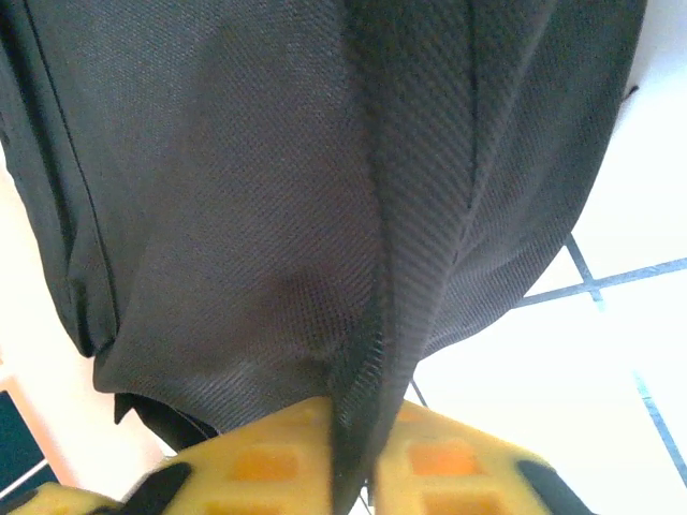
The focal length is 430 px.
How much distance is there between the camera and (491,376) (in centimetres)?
18.5

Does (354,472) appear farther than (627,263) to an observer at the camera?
No

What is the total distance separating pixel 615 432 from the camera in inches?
6.23

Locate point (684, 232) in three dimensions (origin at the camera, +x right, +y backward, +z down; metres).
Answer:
(0.099, -0.122, -0.009)

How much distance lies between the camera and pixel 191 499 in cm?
5.5

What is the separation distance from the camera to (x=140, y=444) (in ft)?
2.022

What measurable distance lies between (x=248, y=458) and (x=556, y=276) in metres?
0.126

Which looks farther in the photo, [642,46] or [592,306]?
[592,306]

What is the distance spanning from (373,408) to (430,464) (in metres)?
0.012

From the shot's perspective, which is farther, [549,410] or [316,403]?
[549,410]

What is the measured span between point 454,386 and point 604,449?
63mm

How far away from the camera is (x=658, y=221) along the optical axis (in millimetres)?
125

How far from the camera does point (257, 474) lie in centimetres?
6.5

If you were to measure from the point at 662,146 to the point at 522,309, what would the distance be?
0.072m

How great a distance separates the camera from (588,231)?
0.138 meters

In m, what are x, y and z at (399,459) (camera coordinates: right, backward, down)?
(0.009, -0.064, 0.030)

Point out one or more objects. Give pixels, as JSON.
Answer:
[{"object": "bag", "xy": [235, 181]}]

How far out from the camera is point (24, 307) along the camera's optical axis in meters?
0.568
